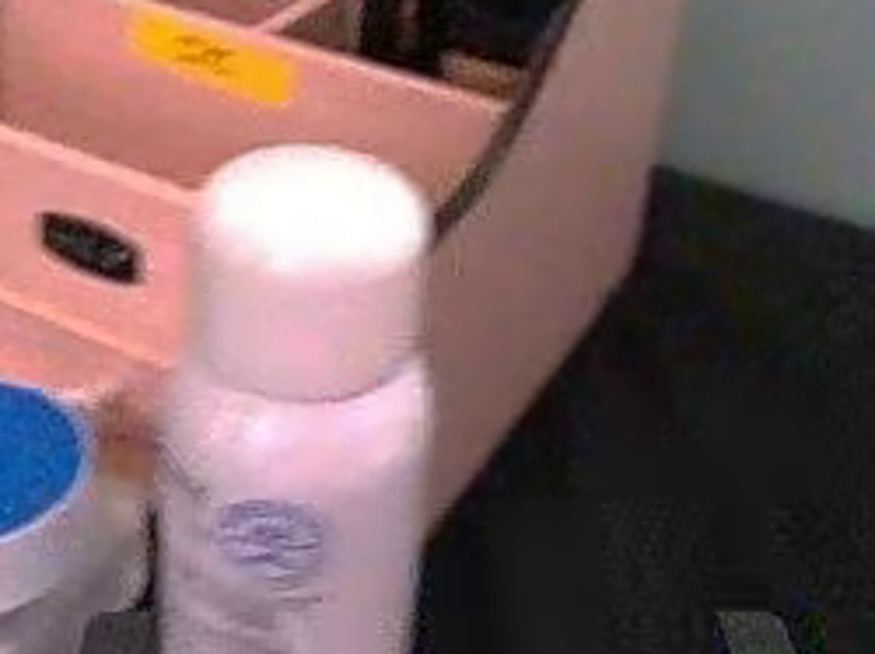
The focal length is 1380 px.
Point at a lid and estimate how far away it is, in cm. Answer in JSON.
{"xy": [313, 239], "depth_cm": 19.3}
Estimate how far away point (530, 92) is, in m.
0.317
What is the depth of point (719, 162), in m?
0.536
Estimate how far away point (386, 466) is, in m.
0.208
